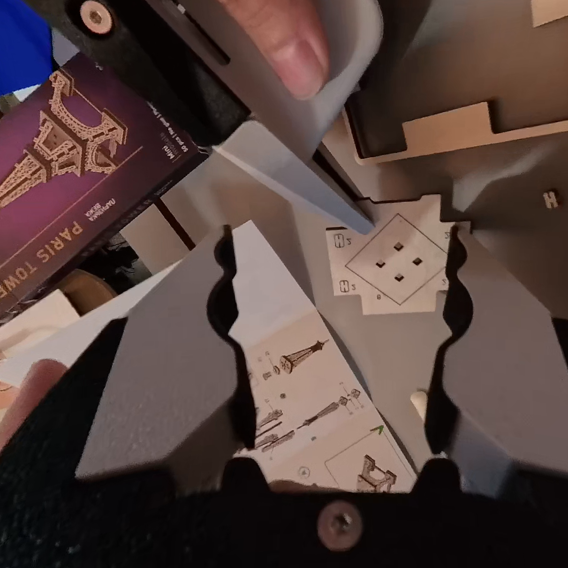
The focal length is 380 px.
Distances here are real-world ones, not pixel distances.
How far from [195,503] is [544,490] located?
5.2cm

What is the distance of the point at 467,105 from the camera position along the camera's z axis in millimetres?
117

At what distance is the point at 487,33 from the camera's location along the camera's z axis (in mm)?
102

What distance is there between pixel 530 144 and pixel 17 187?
290mm

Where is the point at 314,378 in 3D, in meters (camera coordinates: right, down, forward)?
(0.023, 0.065, 0.264)

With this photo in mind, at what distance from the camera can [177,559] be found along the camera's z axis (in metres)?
0.051

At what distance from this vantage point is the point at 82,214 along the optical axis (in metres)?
0.262

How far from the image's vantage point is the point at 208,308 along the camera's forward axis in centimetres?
9.7

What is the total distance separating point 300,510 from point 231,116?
92 millimetres

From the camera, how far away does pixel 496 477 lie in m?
0.061

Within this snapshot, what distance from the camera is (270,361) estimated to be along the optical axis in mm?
267

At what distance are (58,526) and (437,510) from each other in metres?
0.053

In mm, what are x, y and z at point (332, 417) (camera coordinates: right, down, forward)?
(37, 94, 271)

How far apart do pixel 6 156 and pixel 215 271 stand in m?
0.230

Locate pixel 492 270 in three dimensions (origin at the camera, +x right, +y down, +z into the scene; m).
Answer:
(0.059, -0.004, 0.099)

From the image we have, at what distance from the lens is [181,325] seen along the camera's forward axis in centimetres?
9.3

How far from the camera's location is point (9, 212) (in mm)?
269
